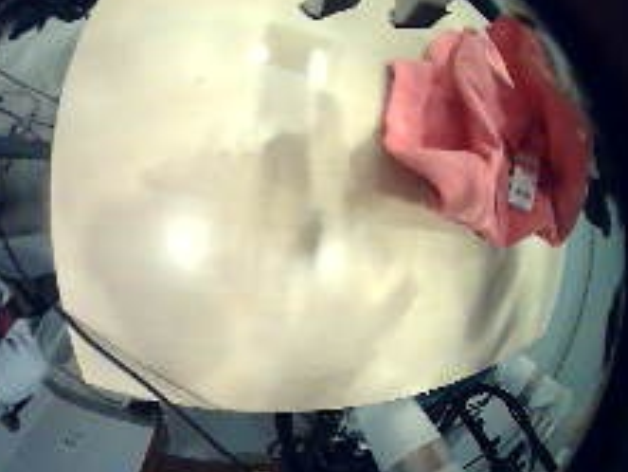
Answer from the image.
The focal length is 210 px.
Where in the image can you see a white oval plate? no white oval plate visible
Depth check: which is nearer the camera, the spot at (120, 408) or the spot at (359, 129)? the spot at (359, 129)
